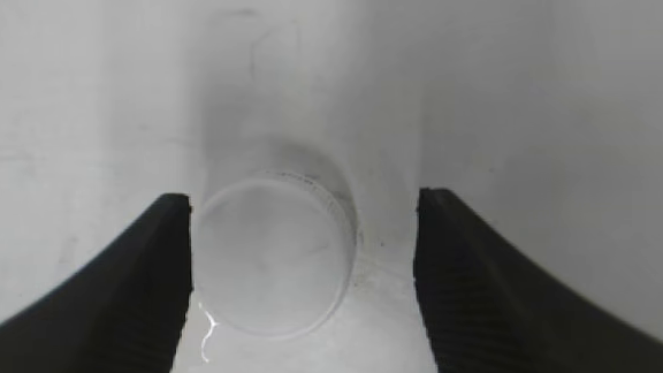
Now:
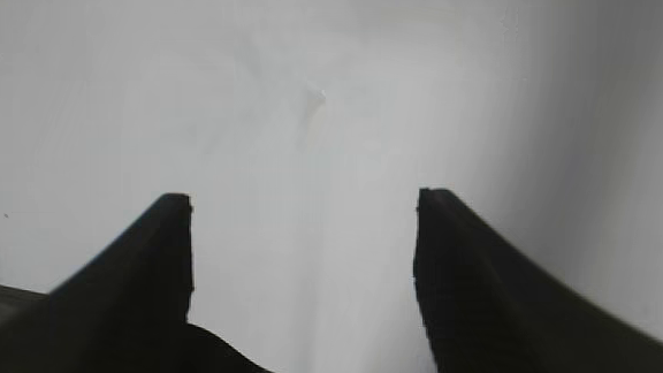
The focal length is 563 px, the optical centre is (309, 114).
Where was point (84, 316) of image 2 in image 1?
on the gripper
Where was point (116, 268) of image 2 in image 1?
on the gripper
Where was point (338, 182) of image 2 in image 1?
out of view
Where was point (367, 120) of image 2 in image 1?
out of view
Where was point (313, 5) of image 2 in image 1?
hidden
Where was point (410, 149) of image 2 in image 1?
out of view
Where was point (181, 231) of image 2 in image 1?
on the gripper
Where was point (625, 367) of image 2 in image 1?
on the gripper
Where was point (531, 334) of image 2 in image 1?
on the gripper
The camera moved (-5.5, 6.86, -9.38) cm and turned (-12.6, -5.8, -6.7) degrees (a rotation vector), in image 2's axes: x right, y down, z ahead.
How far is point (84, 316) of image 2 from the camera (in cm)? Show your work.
Match in image 1: it moves with the camera, so can't triangulate
Depth by eye ≈ 7.5 cm
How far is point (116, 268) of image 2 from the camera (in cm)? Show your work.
Match in image 1: it moves with the camera, so can't triangulate
Depth by eye ≈ 8.7 cm
